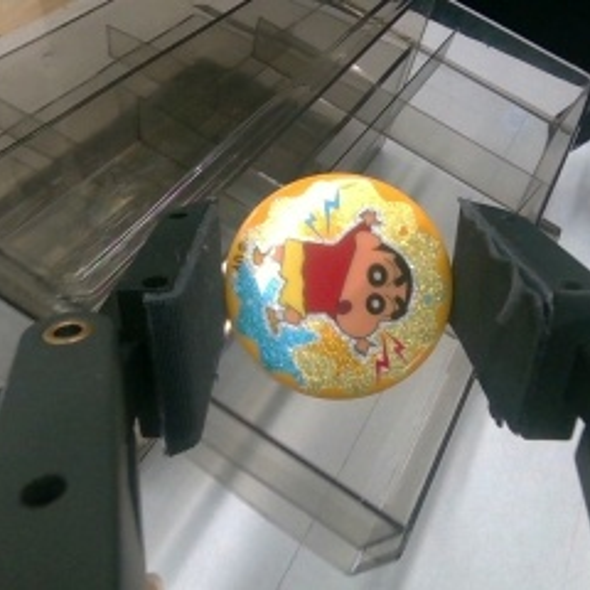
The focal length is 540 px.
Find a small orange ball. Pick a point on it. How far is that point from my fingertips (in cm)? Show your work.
Where the fingertips would meet: at (326, 272), depth ≈ 10.8 cm
Small orange ball: at (340, 288), depth ≈ 9.1 cm
Forward = object depth - fingertip depth = 9.1 - 10.8 = -1.7 cm
Right of the fingertips ≈ 0.2 cm
Down from the fingertips ≈ 0.4 cm
Distance = √(forward² + right² + down²) = √((-1.7)² + 0.2² + 0.4²) = 1.8 cm
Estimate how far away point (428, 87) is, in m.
0.25
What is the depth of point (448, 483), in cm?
21.3
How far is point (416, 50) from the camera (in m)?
0.26
